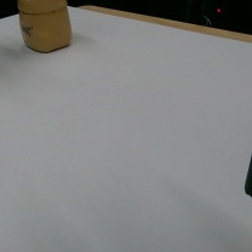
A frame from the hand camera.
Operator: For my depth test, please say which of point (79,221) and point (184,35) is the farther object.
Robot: point (184,35)
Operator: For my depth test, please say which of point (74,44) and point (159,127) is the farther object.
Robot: point (74,44)
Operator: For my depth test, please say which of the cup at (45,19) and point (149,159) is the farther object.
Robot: the cup at (45,19)
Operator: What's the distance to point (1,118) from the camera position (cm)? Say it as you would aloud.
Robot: twenty-five centimetres
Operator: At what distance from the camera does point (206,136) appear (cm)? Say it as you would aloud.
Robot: twenty-three centimetres
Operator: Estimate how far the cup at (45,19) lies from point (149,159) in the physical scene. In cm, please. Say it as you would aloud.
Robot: twenty-seven centimetres
